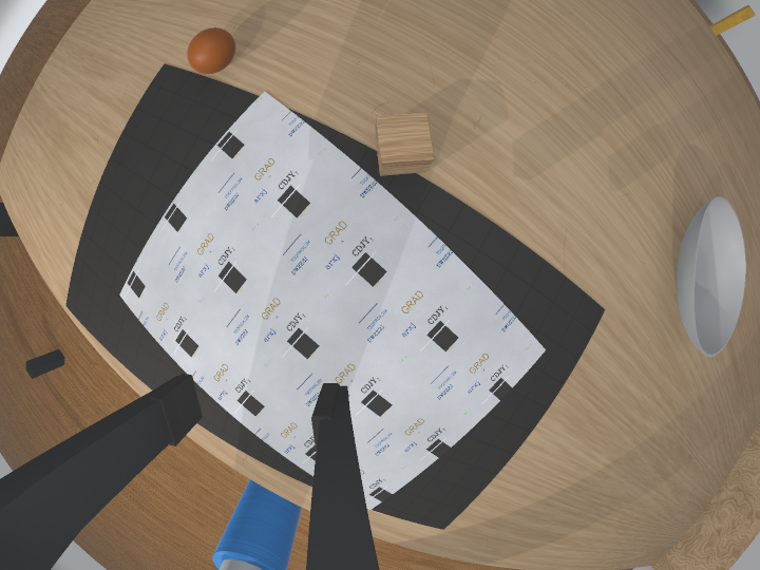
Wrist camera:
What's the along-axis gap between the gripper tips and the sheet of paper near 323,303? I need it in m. 0.092 m
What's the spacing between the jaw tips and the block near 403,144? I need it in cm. 15.6 cm
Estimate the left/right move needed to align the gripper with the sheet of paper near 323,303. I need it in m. Right 0.017 m
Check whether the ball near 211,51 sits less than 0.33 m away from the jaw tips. Yes
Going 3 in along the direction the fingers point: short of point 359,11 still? Yes
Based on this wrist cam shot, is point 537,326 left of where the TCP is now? No
